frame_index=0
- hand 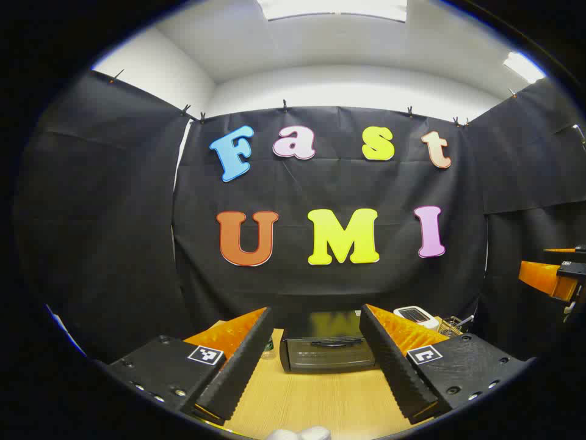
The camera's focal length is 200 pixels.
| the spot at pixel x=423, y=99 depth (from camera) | 89.3 centimetres |
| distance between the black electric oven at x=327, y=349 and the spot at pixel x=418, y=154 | 107.1 centimetres |
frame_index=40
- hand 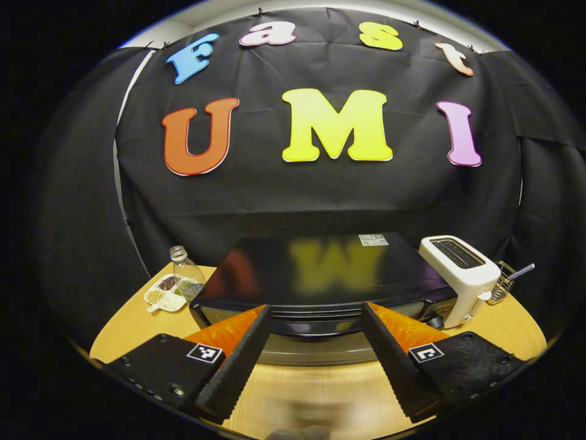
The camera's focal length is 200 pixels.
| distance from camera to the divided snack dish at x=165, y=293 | 40.5 centimetres |
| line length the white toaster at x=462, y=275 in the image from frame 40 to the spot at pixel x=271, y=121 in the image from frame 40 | 63.2 centimetres |
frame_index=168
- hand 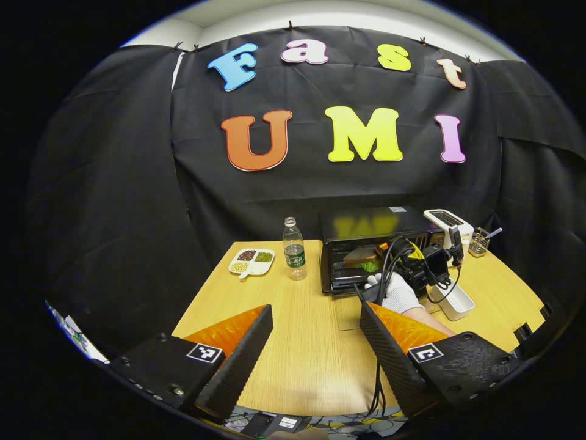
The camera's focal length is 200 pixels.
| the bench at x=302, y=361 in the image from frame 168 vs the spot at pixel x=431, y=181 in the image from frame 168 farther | the spot at pixel x=431, y=181 in the image from frame 168 |
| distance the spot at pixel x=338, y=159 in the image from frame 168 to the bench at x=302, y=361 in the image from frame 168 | 78.7 centimetres |
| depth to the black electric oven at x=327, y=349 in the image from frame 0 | 38.4 centimetres |
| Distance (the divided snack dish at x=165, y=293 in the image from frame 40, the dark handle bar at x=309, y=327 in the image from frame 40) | 45.1 centimetres |
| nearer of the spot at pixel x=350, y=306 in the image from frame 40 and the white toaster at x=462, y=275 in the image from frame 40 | the spot at pixel x=350, y=306 in the image from frame 40 |
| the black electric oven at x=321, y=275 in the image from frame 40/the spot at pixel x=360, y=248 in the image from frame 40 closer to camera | the black electric oven at x=321, y=275 in the image from frame 40 |
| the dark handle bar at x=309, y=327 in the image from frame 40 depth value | 15.5 centimetres |
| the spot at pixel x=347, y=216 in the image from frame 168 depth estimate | 55.0 centimetres |
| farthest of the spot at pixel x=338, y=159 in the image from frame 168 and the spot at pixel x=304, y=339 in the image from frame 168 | the spot at pixel x=338, y=159 in the image from frame 168 |
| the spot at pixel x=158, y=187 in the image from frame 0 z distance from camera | 80.6 centimetres |
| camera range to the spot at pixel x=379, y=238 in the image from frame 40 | 30.1 centimetres |
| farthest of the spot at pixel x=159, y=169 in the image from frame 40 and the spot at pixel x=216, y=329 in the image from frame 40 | the spot at pixel x=159, y=169 in the image from frame 40 |
